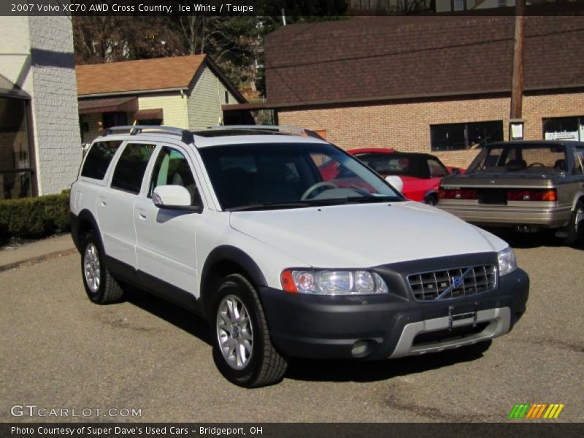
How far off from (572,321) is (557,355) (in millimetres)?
1134

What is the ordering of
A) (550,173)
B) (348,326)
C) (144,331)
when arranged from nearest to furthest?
1. (348,326)
2. (144,331)
3. (550,173)

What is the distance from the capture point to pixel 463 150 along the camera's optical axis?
2850 centimetres

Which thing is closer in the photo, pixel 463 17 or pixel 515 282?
pixel 515 282

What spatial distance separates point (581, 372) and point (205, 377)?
2765 millimetres

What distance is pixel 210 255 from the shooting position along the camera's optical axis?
5324mm

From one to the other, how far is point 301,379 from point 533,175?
644 centimetres

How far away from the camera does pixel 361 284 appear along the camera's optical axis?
4551mm

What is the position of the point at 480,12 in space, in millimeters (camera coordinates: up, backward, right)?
(9525, -33188, 8685)

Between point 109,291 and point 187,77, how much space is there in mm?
24756

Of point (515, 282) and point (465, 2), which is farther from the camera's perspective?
point (465, 2)

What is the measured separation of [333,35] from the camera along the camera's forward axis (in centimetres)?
2994

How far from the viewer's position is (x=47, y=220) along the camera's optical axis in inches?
549

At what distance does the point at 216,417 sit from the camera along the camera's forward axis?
458 centimetres

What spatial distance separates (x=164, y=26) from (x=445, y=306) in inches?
1877

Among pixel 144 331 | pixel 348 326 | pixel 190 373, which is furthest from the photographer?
pixel 144 331

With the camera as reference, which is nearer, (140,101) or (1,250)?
(1,250)

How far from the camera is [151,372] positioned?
5.56 metres

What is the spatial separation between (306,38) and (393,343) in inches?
1062

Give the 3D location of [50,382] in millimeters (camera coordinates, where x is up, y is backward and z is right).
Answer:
(-1223, -5406, -1809)

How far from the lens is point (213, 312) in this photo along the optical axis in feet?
17.5

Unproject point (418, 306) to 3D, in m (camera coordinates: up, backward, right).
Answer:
(-0.55, -4.57, 0.80)

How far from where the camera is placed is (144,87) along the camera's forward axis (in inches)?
1209
